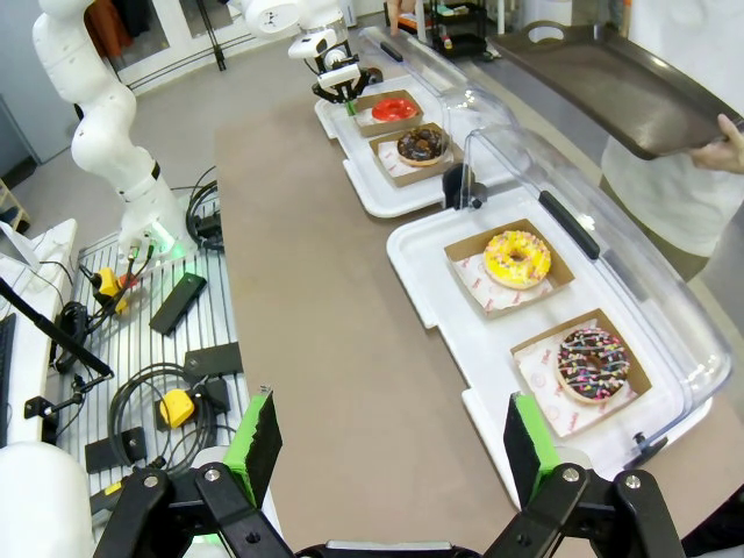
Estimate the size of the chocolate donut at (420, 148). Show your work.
Physical size: about 8.3 cm
Opposite edges: (398, 147), (442, 147)
Size in the image = 442 - 398 = 44 px
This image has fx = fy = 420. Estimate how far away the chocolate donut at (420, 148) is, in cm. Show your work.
Distance = focal length * physical size / size in the image = 420 * 8.3 / 44 = 79.2 cm
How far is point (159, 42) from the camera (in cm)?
318.7
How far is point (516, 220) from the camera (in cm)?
60.6
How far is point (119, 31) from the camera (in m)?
2.719
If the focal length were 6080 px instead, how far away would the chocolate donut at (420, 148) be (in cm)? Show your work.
Distance = focal length * physical size / size in the image = 6080 * 8.3 / 44 = 1146.9 cm
